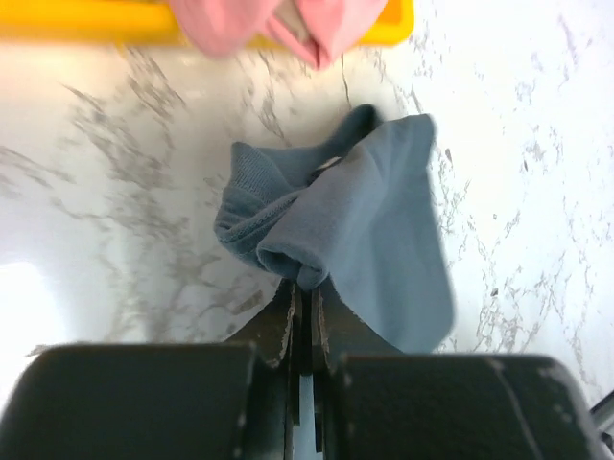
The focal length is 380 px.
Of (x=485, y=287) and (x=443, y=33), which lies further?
(x=485, y=287)

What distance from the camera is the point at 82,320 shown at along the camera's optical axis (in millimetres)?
222

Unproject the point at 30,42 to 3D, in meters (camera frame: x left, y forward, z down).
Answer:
(0.155, 0.205, -0.104)

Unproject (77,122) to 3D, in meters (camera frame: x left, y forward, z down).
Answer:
(0.137, 0.218, -0.064)

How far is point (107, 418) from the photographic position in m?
0.03

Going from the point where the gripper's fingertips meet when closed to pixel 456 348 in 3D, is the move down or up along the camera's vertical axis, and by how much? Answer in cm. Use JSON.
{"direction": "down", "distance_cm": 10.1}

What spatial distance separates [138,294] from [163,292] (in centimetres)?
1.5

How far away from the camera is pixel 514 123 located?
16.42 inches

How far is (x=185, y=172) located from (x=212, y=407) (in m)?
0.24

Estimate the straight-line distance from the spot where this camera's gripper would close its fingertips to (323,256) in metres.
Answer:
0.03

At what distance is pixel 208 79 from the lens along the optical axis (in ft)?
0.83

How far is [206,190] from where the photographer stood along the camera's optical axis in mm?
255

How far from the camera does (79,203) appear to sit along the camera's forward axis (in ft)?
0.72

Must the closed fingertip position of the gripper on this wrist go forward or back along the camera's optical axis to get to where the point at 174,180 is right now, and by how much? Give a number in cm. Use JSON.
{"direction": "forward", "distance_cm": 9.6}

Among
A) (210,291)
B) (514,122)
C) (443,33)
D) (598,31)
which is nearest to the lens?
(210,291)

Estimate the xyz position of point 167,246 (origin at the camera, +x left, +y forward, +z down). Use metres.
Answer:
(0.094, 0.244, 0.010)

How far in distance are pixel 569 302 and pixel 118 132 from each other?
546mm

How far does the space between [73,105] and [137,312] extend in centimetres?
13.0

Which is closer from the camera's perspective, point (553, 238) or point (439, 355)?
point (439, 355)

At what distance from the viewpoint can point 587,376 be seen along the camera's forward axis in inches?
20.42

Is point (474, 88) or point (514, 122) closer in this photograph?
point (474, 88)

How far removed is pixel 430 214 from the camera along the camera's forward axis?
12.54 inches

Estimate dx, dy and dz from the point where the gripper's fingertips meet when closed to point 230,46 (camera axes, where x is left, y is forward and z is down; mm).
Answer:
(37, 30, -108)

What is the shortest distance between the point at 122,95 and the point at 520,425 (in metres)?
0.26

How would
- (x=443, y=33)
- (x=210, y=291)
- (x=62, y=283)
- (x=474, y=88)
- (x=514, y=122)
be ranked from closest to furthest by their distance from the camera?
(x=62, y=283), (x=210, y=291), (x=443, y=33), (x=474, y=88), (x=514, y=122)

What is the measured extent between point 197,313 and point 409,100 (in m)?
0.26

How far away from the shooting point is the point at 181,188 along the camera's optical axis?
247mm
